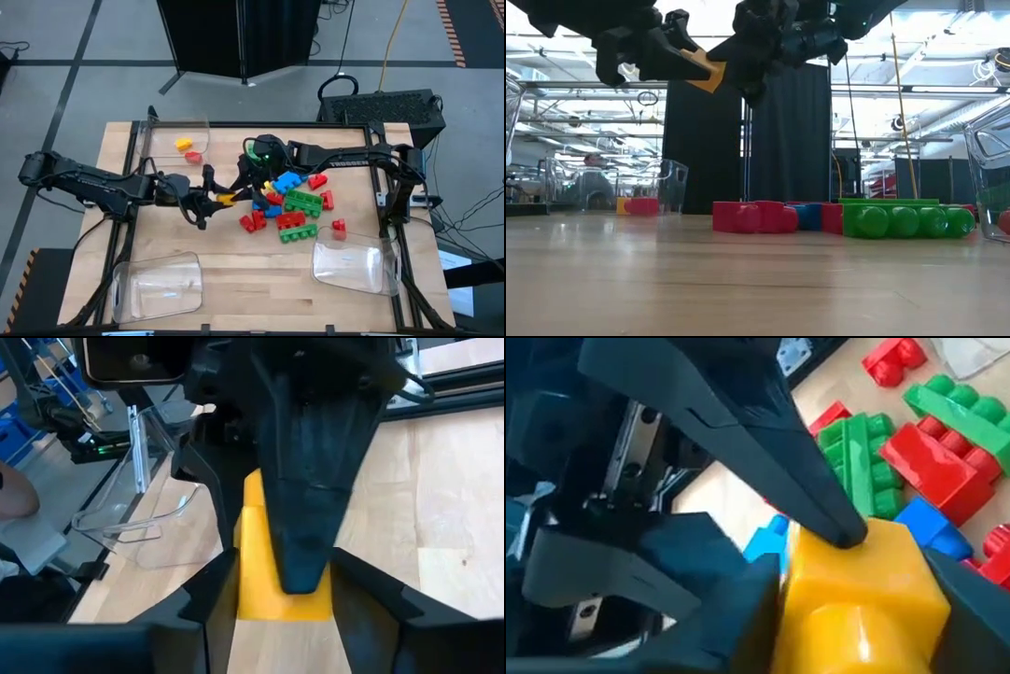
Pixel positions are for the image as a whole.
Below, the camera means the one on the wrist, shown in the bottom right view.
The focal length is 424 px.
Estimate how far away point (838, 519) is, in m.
0.093
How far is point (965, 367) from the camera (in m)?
0.400
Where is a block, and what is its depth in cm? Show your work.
Location: (858, 619)
Endpoints: (780, 622), (944, 630)
Span in the image = √((944 - 780)² + (630 - 622)²) = 164 px
Real span ≈ 3.2 cm
Depth = focal length · real span / span in the image = 424 · 3.2 / 164 = 8.3 cm
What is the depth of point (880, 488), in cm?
36.3
